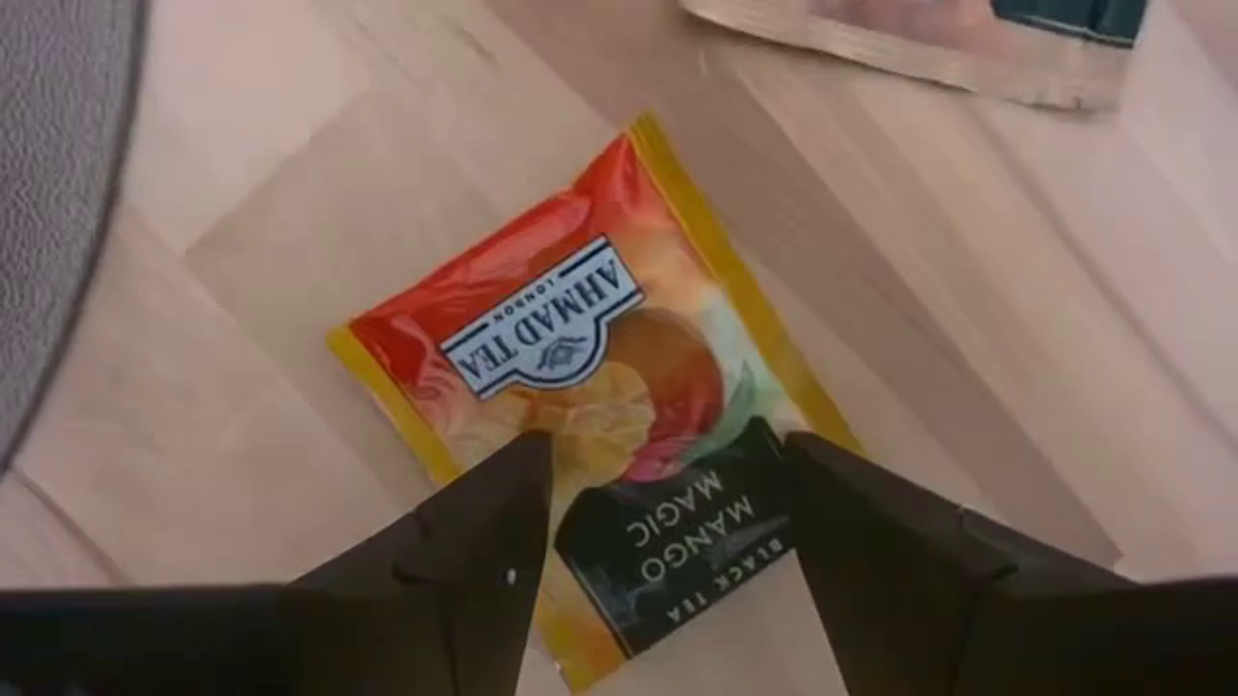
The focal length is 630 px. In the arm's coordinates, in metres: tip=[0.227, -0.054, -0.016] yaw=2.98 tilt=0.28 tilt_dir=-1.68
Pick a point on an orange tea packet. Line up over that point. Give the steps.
Orange tea packet: at (583, 368)
Going straight down, the gripper lands at: (674, 458)
Offset right in the picture ≈ -0.016 m
Offset up in the picture ≈ 0.017 m
Picture right, in the arm's axes = (cos(yaw), sin(yaw)) = (cos(2.98), sin(2.98)) = (-0.987, 0.161)
Picture up, in the arm's axes = (-sin(yaw), cos(yaw)) = (-0.161, -0.987)
Move = offset right · picture right + offset up · picture up = -0.016 · (-0.987, 0.161) + 0.017 · (-0.161, -0.987) = (0.013, -0.019) m
New position = tip + move = (0.227, -0.054) + (0.013, -0.019) = (0.240, -0.073) m
Length of the move = √(0.013² + (-0.019)²) = 0.023 m
Already lined up (within 0.02 m)? 0.023 ≥ 0.02, so no
